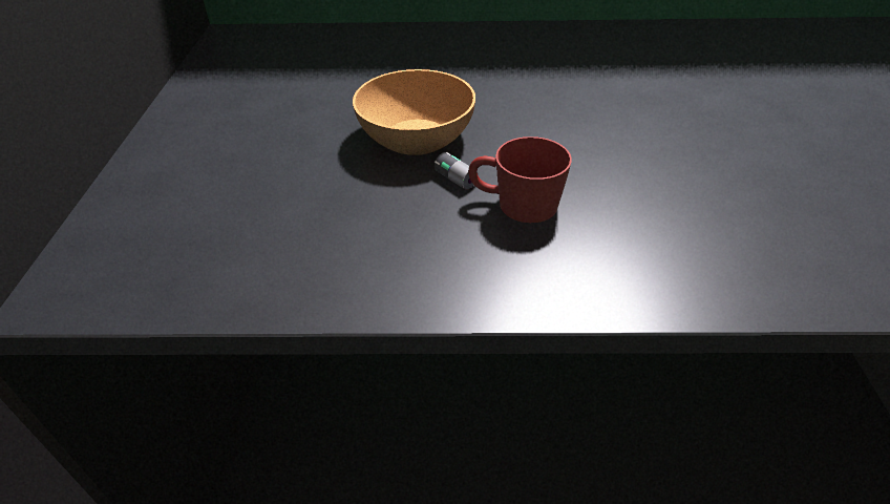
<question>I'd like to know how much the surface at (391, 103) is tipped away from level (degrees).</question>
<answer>53 degrees</answer>
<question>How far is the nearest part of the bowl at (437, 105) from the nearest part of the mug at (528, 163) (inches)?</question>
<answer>2.7 inches</answer>
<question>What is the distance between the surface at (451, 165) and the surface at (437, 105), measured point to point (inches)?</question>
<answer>6.1 inches</answer>
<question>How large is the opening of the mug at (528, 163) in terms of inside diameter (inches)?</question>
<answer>3.0 inches</answer>
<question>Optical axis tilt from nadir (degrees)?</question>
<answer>47 degrees</answer>
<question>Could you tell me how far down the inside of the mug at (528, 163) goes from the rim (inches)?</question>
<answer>2.2 inches</answer>
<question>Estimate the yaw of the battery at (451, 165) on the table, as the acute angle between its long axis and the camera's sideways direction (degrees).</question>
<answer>48 degrees</answer>
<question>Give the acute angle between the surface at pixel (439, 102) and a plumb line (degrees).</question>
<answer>37 degrees</answer>
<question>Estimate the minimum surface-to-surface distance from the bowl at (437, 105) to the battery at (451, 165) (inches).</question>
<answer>0.6 inches</answer>
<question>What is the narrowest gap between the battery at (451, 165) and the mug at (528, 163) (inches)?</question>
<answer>0.5 inches</answer>
